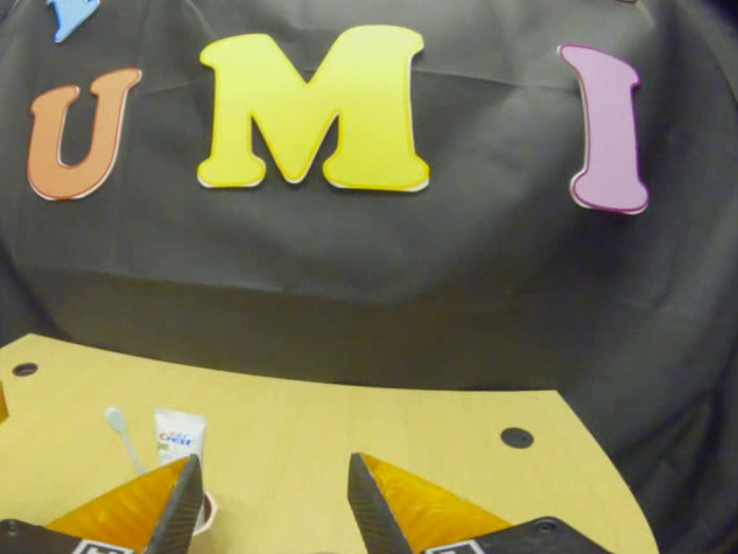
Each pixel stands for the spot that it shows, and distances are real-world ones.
range the spot at pixel (x=422, y=381) to the spot at pixel (x=362, y=75): 54 centimetres
the spot at pixel (x=344, y=35) distance to camera: 48 centimetres
sensor-to-spot at pixel (x=67, y=337) distance: 59 centimetres
